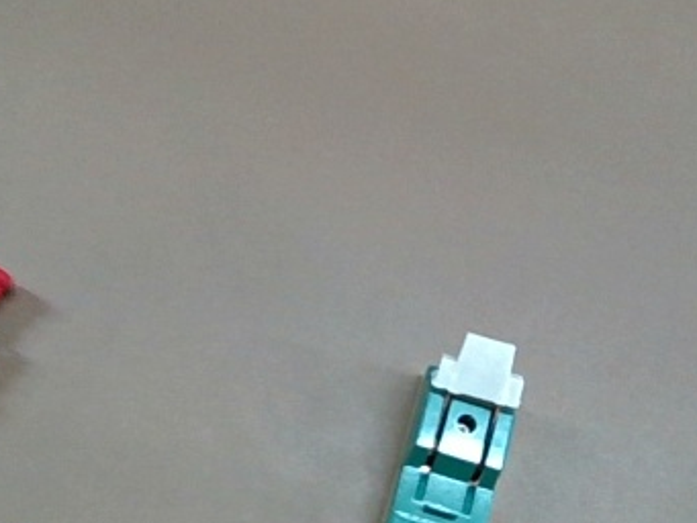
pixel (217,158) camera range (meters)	0.447
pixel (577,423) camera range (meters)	0.398
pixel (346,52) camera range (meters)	0.478
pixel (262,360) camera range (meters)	0.404
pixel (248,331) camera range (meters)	0.409
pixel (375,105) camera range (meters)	0.464
